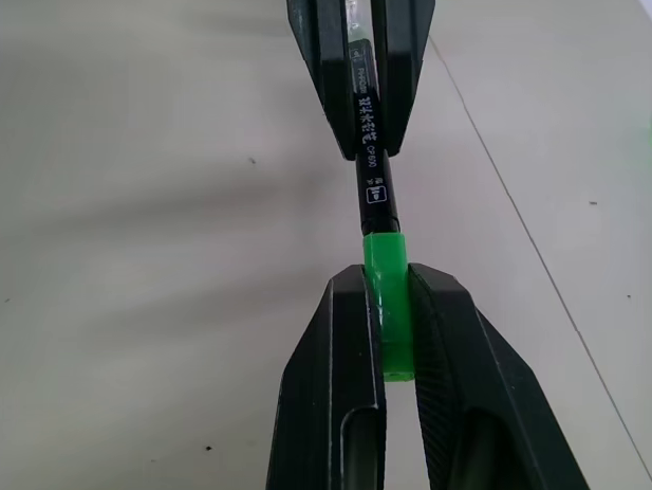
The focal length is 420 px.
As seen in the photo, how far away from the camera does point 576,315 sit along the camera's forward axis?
256 millimetres

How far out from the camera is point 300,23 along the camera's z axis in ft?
0.352

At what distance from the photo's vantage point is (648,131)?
384 millimetres

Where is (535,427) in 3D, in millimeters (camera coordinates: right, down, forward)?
(29, 26, 58)

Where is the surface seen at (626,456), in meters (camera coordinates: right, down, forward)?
(0.167, 0.118, 0.230)

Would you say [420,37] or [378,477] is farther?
[420,37]

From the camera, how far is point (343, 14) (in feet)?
0.350

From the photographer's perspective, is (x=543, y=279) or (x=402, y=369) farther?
(x=543, y=279)

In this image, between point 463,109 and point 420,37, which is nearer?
point 420,37

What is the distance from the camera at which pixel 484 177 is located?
0.880ft

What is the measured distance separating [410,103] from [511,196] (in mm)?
188

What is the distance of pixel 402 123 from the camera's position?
11.4 cm

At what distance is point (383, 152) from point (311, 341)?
0.062 m

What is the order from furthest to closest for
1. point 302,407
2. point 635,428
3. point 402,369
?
point 635,428
point 402,369
point 302,407

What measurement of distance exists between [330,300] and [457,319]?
2.3 cm

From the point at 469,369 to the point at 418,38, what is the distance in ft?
0.280

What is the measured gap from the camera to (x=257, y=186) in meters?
0.204

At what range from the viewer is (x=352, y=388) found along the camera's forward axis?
6.1 cm

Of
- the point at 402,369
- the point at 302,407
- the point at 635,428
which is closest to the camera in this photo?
the point at 302,407

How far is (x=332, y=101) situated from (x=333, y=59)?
10 mm

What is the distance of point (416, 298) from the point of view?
8.5 cm

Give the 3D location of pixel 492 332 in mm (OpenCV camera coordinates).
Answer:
(28, 15, 70)
